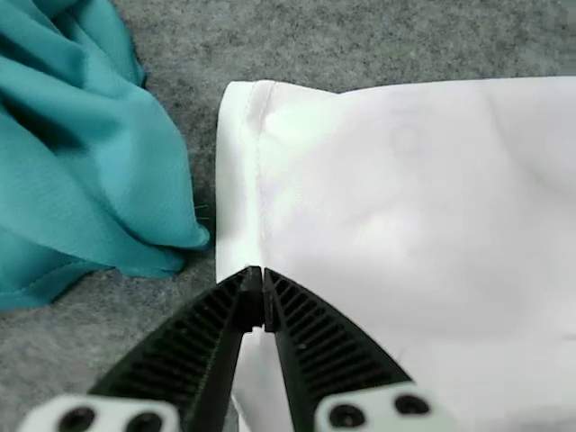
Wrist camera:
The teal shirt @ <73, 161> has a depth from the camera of 0.12 m.
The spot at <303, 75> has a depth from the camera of 0.17 m.
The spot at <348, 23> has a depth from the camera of 0.18 m.
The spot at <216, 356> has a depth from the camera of 0.09 m.
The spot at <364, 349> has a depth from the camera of 0.09 m.
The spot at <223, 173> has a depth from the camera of 0.16 m.
